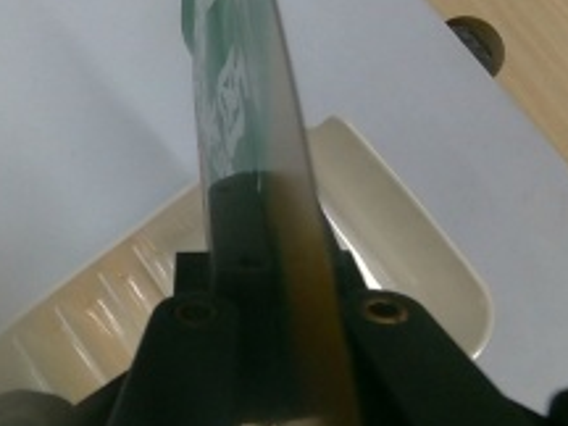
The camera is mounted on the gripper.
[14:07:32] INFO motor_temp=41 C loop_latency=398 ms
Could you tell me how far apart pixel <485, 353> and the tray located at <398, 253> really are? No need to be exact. Best guess: 10cm.
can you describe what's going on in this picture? a dark gripper is holding up a shiny, plastic-looking item with green and brown-yellow areas, seen nearly edge-on. behind it there's a cream tray with ridges on a pale surface, and some light wood shows in the top right corner.
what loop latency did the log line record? the loop latency was 398 ms.
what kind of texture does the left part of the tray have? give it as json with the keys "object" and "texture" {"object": "tray", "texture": "ridged"}
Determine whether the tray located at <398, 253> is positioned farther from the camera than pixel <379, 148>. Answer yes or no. no
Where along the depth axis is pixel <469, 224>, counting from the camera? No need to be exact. I'd estimate 37cm.
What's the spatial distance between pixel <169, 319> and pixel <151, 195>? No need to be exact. Best guess: 28cm.
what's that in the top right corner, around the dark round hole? a light wood surface
